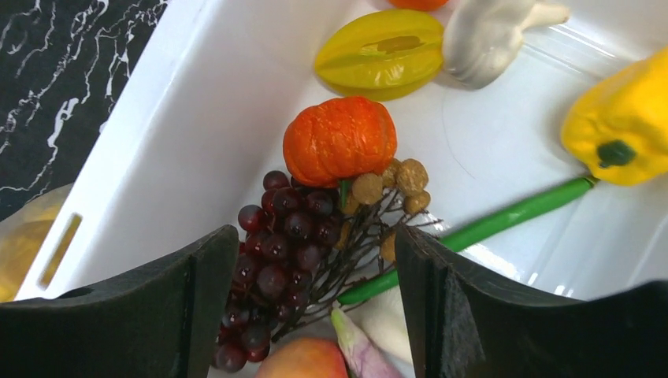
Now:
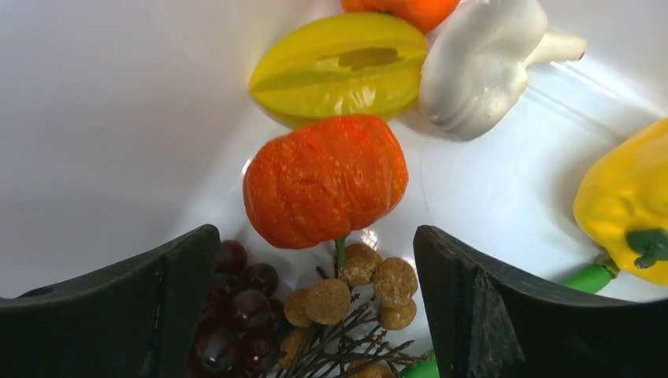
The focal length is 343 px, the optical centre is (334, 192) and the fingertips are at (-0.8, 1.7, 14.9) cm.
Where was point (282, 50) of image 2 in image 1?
[337, 39]
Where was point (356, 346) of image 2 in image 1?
[389, 229]
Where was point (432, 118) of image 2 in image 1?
[450, 70]
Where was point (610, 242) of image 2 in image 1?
[587, 157]
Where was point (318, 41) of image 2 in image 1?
[363, 32]
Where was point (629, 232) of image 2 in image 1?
[599, 147]
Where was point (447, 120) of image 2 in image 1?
[461, 72]
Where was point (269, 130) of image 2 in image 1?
[325, 97]
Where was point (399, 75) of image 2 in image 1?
[421, 55]
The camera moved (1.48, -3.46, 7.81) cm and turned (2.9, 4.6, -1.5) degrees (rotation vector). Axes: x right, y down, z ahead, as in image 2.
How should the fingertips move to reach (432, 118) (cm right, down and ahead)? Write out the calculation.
Same point in image 1: (450, 70)
Lens distortion: small
Without the rotation = (450, 70) rotated by (-2.9, -4.6, 1.5) degrees = (421, 94)
Shift in y = 94 - 118 = -24 px
Pixels from centre = 94 - 192 = -98 px
Depth = (focal length * move down - pixels from centre * move ahead) / shift = (343 * (-3.46) - (-98) * 7.81) / (-24) = (-1186.78 - (-765.38)) / (-24) = -421.4 / (-24) = 17.6 cm
Right of the camera = (x - centre x) * depth / focal length = (432 - 334) * 17.6 / 343 = 5.0 cm
Down from the camera = (y - centre y) * depth / focal length = (118 - 192) * 17.6 / 343 = -3.8 cm
From the fingertips = (right, down, depth) - fingertips = (5.0, -3.8, 17.6) - (-0.8, 1.7, 14.9) = (5.8, -5.5, 2.7) cm
Would the fingertips close on that exact spot? no
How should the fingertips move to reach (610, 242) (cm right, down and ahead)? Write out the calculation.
Same point in image 1: (587, 157)
Lens distortion: small
Without the rotation = (587, 157) rotated by (-2.9, -4.6, 1.5) degrees = (547, 182)
Shift in x = 547 - 610 = -63 px
Pixels from centre = 547 - 334 = 213 px
Depth = (focal length * move right - pixels from centre * move ahead) / shift = (343 * 1.48 - 213 * 7.81) / (-63) = (507.64 - 1663.53) / (-63) = -1155.89 / (-63) = 18.3 cm
Right of the camera ≈ 14.9 cm
Down from the camera ≈ 2.7 cm
From the fingertips = (right, down, depth) - fingertips = (14.9, 2.7, 18.3) - (-0.8, 1.7, 14.9) = (15.7, 1.0, 3.4) cm
Would the fingertips close on that exact spot? no
